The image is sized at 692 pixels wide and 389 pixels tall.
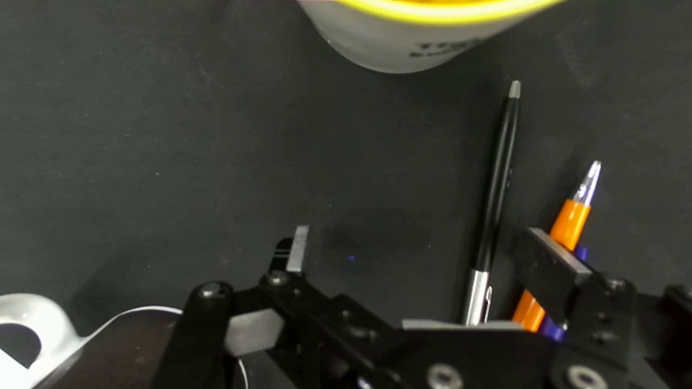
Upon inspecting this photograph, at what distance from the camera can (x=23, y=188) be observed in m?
0.174

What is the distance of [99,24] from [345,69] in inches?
4.09

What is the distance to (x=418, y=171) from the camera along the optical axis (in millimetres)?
157

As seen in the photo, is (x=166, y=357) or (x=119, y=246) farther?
(x=119, y=246)

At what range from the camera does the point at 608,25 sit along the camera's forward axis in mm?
139

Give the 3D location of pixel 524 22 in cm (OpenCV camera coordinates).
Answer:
(7.0, -6.5, 14.1)

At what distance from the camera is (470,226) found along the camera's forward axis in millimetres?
161

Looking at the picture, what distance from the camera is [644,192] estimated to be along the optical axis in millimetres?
152

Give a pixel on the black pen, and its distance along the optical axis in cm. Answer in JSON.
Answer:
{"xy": [496, 200], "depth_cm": 15.3}

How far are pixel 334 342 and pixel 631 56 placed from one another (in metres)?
0.152

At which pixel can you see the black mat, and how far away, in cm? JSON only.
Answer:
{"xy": [161, 135], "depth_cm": 16.2}

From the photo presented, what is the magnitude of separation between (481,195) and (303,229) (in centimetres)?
7.7

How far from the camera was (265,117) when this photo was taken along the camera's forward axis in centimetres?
15.7

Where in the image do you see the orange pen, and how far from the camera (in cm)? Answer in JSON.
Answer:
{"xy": [566, 226], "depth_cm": 15.2}

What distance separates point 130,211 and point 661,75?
229 mm

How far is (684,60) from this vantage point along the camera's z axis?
140mm

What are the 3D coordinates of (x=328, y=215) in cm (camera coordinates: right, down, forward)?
(-0.5, 1.0, 16.5)

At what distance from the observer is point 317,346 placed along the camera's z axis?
91mm

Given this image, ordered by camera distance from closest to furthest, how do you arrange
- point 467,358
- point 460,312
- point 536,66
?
point 467,358
point 536,66
point 460,312

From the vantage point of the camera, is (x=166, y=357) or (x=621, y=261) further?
(x=621, y=261)
